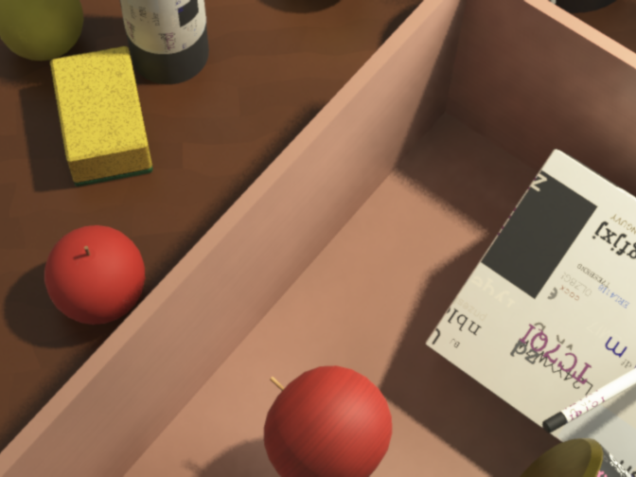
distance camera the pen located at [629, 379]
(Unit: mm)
737

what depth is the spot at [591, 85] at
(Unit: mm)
820

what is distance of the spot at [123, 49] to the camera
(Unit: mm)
937

